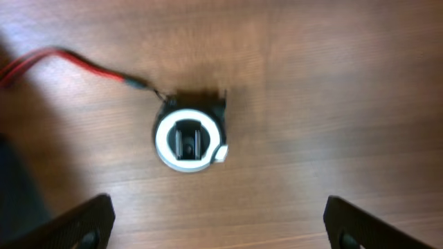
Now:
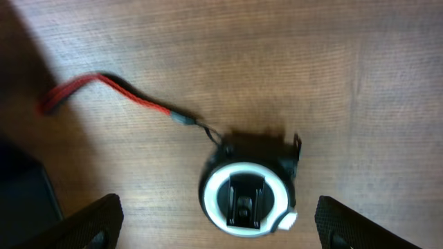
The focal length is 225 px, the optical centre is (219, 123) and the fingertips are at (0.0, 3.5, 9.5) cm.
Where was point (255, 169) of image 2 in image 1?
[194, 115]
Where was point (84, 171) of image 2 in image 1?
[51, 139]
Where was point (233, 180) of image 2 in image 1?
[178, 125]
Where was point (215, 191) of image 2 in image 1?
[165, 135]
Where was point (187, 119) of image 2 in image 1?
[138, 84]
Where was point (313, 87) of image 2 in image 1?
[236, 52]
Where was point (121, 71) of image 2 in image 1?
[74, 45]
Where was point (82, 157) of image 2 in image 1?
[47, 126]
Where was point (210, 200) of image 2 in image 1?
[161, 143]
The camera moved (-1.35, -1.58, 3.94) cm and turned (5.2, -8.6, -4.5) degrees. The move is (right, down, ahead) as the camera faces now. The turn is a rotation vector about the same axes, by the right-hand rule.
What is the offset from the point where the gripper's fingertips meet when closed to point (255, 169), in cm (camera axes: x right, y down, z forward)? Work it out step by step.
In image 1: (194, 115)
Lens distortion: small
With the camera's turn undone = (194, 115) rotated by (-5.2, 8.6, 4.5) degrees = (228, 135)
Parallax in y = 135 - 169 = -34 px
Pixels from centre = 135 - 123 = 12 px
Depth = (focal length × move down - pixels from centre × move ahead) / parallax = (225 × (-1.58) - 12 × 3.94) / (-34) = (-355.5 - 47.28) / (-34) = -402.78 / (-34) = 11.8 cm
Right of the camera = (x - centre x) × depth / focal length = (255 - 219) × 11.8 / 225 = 1.9 cm
Down from the camera = (y - centre y) × depth / focal length = (169 - 123) × 11.8 / 225 = 2.4 cm
Offset = (right, down, depth) - fingertips = (1.9, 2.4, 11.8) - (0.0, 3.5, 9.5) = (1.9, -1.1, 2.3) cm
Would closing now pinch that exact spot? no
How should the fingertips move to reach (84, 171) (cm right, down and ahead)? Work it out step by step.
In image 1: (51, 139)
Lens distortion: small
With the camera's turn undone = (51, 139) rotated by (-5.2, 8.6, 4.5) degrees = (96, 146)
Parallax in y = 146 - 171 = -25 px
Pixels from centre = 146 - 123 = 23 px
Depth = (focal length × move down - pixels from centre × move ahead) / parallax = (225 × (-1.58) - 23 × 3.94) / (-25) = (-355.5 - 90.62) / (-25) = -446.12 / (-25) = 17.8 cm
Right of the camera = (x - centre x) × depth / focal length = (84 - 219) × 17.8 / 225 = -10.7 cm
Down from the camera = (y - centre y) × depth / focal length = (171 - 123) × 17.8 / 225 = 3.8 cm
Offset = (right, down, depth) - fingertips = (-10.7, 3.8, 17.8) - (0.0, 3.5, 9.5) = (-10.7, 0.3, 8.3) cm
Would closing now pinch that exact spot? no
